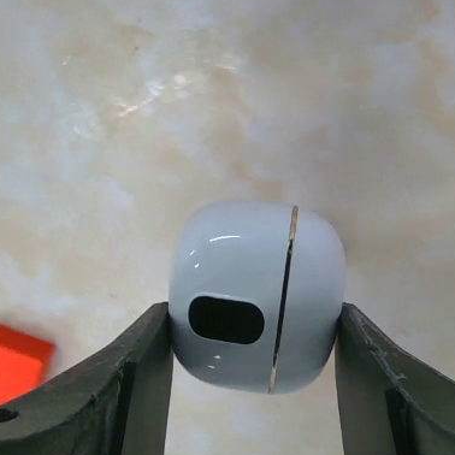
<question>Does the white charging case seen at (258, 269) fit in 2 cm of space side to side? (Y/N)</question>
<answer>N</answer>
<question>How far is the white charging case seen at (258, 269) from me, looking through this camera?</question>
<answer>0.122 m</answer>
